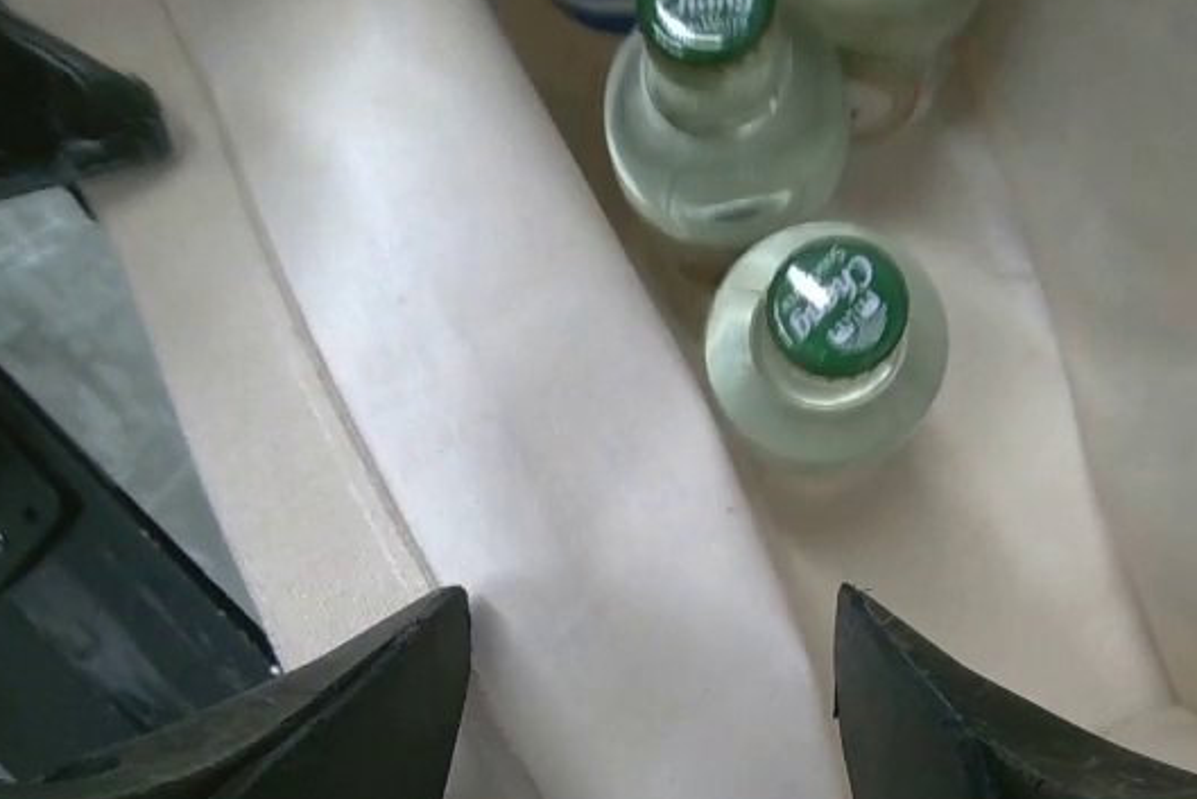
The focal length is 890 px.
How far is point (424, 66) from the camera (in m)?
0.167
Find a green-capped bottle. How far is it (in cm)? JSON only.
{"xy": [829, 324], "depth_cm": 16.8}
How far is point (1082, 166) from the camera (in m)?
0.272
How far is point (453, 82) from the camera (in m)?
0.168
